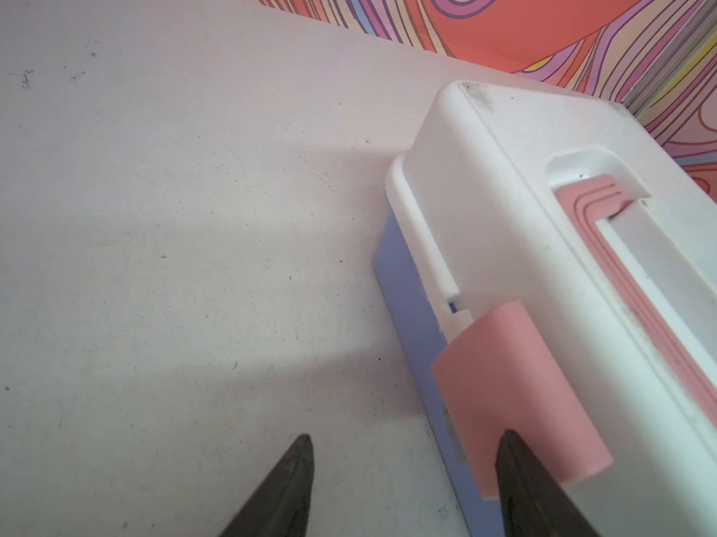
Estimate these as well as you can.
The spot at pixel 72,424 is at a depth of 159mm.
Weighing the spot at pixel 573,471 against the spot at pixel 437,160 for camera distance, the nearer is the spot at pixel 573,471.
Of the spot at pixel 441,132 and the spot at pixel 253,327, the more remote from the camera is the spot at pixel 253,327.
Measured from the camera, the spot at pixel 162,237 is 216mm away.
